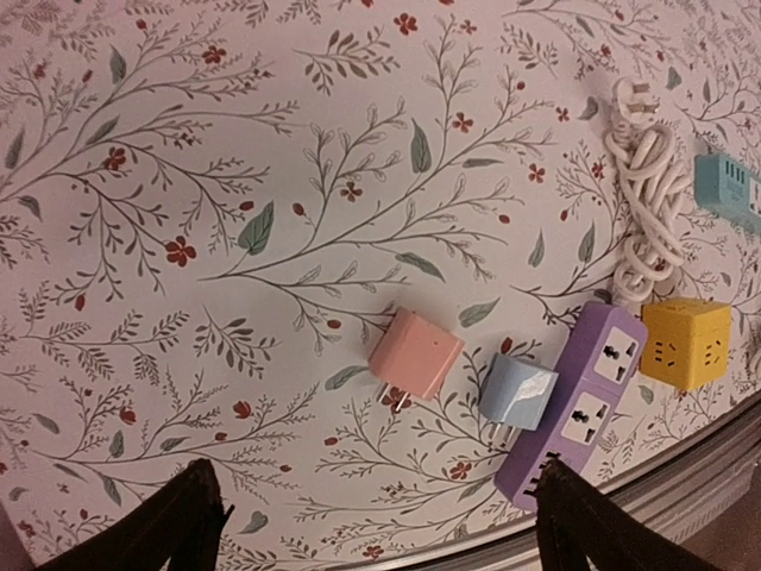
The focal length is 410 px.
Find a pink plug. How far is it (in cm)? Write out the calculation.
Pixel: (416, 353)
Opposite edges: (377, 346), (442, 382)
Size in the image = √((442 - 377)² + (382 - 346)²) = 74 px
Actual size ≈ 4.3 cm
Distance from the camera = focal length · actual size / size in the image = 410 · 4.3 / 74 = 23.8 cm
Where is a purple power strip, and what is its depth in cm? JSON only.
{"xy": [598, 359], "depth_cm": 24.4}
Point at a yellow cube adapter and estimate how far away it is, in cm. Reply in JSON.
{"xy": [685, 353], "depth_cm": 23.6}
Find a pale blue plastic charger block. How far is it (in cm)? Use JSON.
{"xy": [519, 387], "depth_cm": 23.8}
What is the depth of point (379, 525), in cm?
25.8
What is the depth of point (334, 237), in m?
0.239
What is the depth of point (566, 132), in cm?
26.2
